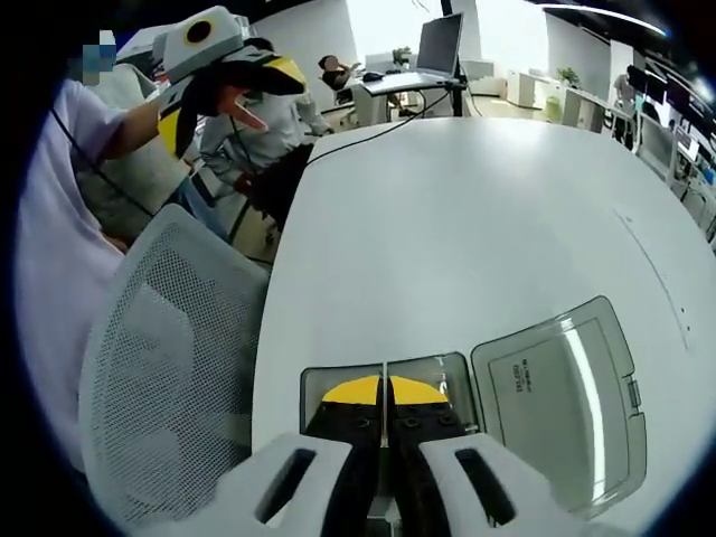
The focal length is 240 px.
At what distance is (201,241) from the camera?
21.4 centimetres

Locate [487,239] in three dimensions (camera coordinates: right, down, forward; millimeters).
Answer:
(132, -38, 256)

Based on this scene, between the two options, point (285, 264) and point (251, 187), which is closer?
point (285, 264)

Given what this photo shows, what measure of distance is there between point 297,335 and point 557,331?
0.229 meters

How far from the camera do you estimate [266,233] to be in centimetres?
152.5

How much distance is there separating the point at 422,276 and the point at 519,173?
0.948ft

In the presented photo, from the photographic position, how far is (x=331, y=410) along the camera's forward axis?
0.075 metres

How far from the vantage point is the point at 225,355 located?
21.1 centimetres

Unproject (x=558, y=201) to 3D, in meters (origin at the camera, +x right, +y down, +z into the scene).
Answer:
(0.291, -0.112, 0.279)

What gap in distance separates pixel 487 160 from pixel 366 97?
69.68 inches

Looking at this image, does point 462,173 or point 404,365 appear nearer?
point 404,365

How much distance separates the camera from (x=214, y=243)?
22.8 centimetres

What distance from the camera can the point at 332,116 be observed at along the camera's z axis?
10.783 feet

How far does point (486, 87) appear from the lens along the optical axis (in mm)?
3127

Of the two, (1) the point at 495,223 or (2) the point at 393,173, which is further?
(2) the point at 393,173

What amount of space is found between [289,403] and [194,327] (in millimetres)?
129

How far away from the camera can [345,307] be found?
9.19 inches
